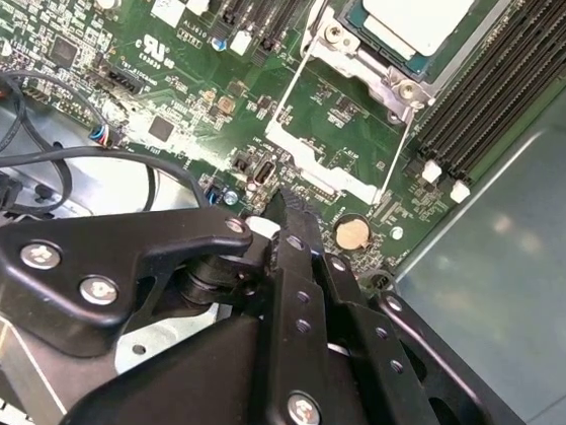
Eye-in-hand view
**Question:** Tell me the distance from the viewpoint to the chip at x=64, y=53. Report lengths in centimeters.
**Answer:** It's about 19.8 cm away.

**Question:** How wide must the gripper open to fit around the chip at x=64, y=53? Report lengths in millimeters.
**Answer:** Around 13 mm, I'd say.

